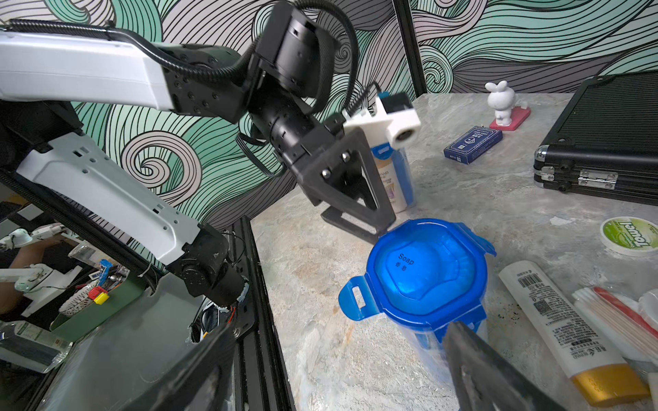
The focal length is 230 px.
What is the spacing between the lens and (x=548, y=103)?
1.595ft

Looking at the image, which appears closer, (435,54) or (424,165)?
(424,165)

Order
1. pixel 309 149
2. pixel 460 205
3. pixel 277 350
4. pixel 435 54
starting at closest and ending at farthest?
pixel 309 149 < pixel 277 350 < pixel 460 205 < pixel 435 54

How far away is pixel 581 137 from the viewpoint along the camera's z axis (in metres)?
0.31

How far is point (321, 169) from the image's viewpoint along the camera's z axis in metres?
0.19

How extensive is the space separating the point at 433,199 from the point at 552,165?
0.553ft

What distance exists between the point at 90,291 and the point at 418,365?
0.83m

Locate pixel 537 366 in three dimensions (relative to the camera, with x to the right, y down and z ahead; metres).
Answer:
(0.190, 0.143, 0.216)

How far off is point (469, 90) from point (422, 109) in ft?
0.43

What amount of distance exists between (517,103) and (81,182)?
2.616 ft

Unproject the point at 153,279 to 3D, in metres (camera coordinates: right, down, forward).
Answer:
(-0.511, 0.200, 0.646)

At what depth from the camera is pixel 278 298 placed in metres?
0.42

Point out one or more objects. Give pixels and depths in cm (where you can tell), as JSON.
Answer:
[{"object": "dark-blue card box", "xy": [474, 144], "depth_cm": 46.5}, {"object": "loose gold-capped bottle", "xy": [556, 326], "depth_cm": 21.3}, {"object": "towel disc", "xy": [631, 235]}]

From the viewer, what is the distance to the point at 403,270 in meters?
0.18

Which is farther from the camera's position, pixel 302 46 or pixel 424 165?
pixel 424 165

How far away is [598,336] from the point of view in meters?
0.20

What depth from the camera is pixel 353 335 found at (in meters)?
0.31

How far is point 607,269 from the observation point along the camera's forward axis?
24.8 cm
